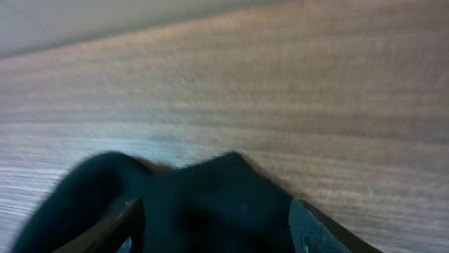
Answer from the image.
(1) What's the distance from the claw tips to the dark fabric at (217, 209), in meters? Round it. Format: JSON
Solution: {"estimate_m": 0.03}
